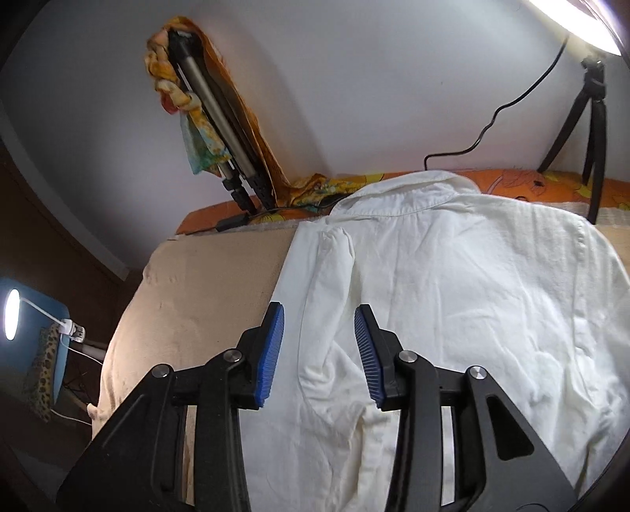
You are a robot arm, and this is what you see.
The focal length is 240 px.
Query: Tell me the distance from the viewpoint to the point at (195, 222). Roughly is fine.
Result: 46 cm
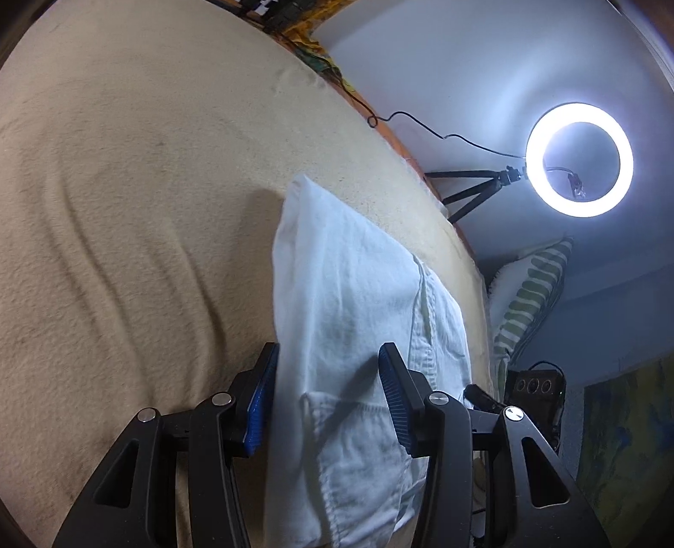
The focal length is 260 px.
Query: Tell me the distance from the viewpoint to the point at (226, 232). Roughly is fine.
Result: 11 cm
